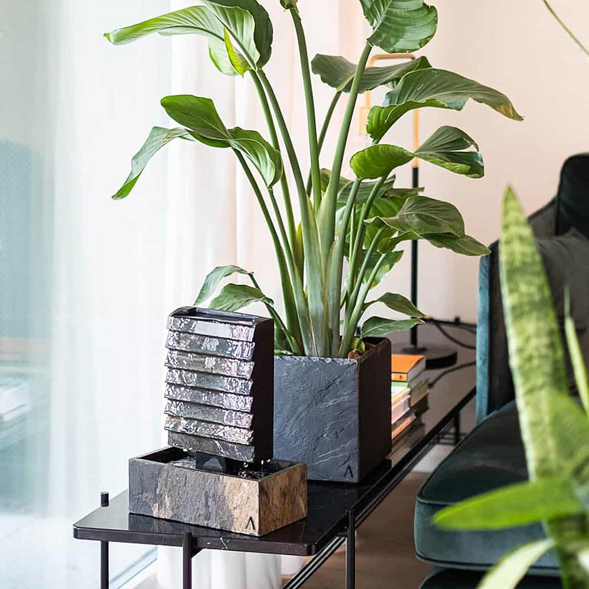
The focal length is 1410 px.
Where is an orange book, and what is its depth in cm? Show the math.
Position in the image: (406, 367)
Edge pixels: (390, 371), (424, 362)
Size in the image = sqrt((424 - 390)**2 + (371 - 362)**2) = 35 px
Physical size ~ 7.2 cm
Distance = focal length * physical size / size in the image = 1410 * 7.2 / 35 = 290.1 cm
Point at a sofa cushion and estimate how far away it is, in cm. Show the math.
Position in the image: (471, 480)
Edge pixels: (456, 567), (508, 403)
Size in the image = sqrt((508 - 456)**2 + (567 - 403)**2) = 172 px
Physical size ~ 28.4 cm
Distance = focal length * physical size / size in the image = 1410 * 28.4 / 172 = 232.8 cm
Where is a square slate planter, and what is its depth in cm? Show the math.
Position in the image: (334, 412)
Edge pixels: (315, 480), (367, 339)
Size in the image = sqrt((367 - 315)**2 + (480 - 339)**2) = 150 px
Physical size ~ 24.4 cm
Distance = focal length * physical size / size in the image = 1410 * 24.4 / 150 = 229.4 cm
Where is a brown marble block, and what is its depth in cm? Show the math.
Position in the image: (217, 493)
Edge pixels: (130, 485), (305, 502)
Size in the image = sqrt((305 - 130)**2 + (502 - 485)**2) = 176 px
Physical size ~ 26.1 cm
Distance = focal length * physical size / size in the image = 1410 * 26.1 / 176 = 209.1 cm
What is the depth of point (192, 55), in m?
2.625
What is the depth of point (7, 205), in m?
2.340
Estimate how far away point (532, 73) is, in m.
3.873
